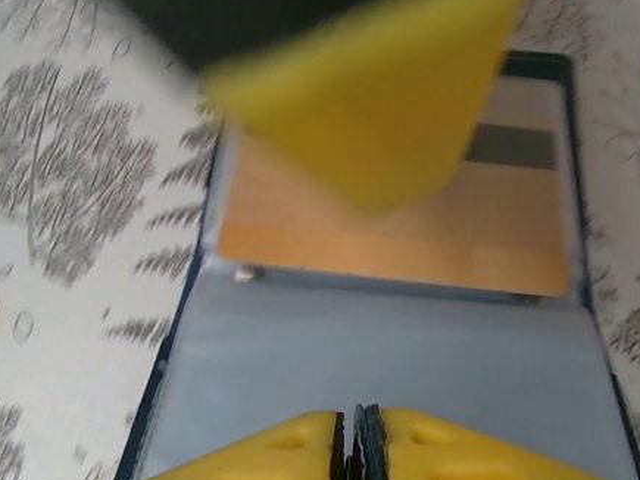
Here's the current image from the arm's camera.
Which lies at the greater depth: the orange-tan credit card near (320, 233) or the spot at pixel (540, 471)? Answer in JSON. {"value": "orange-tan credit card near (320, 233)"}
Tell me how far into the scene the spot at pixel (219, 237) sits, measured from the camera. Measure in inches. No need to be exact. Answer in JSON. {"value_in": 6}
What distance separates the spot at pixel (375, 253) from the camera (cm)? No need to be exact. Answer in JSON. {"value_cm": 15}
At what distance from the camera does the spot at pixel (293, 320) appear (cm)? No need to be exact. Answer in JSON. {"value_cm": 15}
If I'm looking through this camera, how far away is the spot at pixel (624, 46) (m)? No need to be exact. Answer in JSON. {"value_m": 0.18}
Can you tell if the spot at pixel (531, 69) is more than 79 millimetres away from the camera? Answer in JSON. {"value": true}
